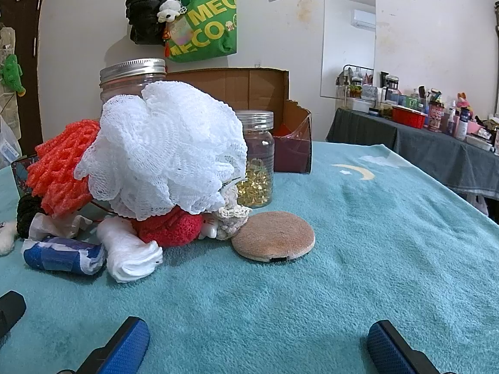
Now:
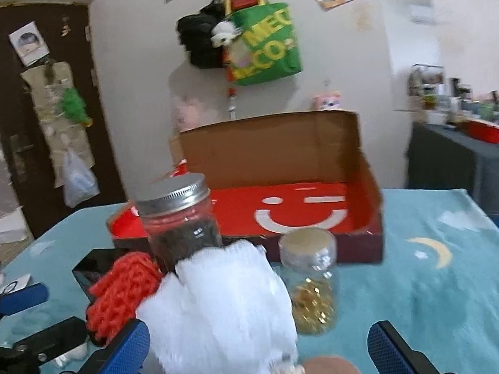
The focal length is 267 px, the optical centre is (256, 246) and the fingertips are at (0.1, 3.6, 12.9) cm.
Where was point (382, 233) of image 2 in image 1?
[311, 140]
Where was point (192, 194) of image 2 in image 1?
[149, 65]
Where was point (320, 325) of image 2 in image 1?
[257, 198]
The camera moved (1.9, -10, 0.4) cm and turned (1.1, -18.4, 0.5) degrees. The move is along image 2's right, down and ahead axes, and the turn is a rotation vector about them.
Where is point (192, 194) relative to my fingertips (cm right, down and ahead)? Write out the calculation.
Same point in image 1: (149, 65)
Lens distortion: too large to triangulate
Depth by eye: about 17.5 cm
Right of the camera: about -4.4 cm
Down from the camera: about -3.5 cm
From the fingertips = (right, down, depth) - fingertips = (-4.4, -3.5, 17.5) - (0.1, 3.6, 12.9) = (-4.5, -7.1, 4.6) cm
Would the fingertips close on that exact spot? no
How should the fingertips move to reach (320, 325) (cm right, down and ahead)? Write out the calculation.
Same point in image 1: (257, 198)
Lens distortion: small
With the camera's turn undone = (257, 198) rotated by (-1.1, 18.4, -0.5) degrees = (345, 200)
Disparity in y = 200 - 325 = -125 px
Pixels from centre = 200 - 246 = -46 px
Depth = (focal length * move down - pixels from centre * move ahead) / disparity = (267 * (-10) - (-46) * 0.4) / (-125) = (-2670 - (-18.4)) / (-125) = -2651.6 / (-125) = 21.2 cm
Right of the camera: about 5.3 cm
Down from the camera: about 6.6 cm
From the fingertips = (right, down, depth) - fingertips = (5.3, 6.6, 21.2) - (0.1, 3.6, 12.9) = (5.2, 3.0, 8.3) cm
Would the fingertips close on that exact spot? no
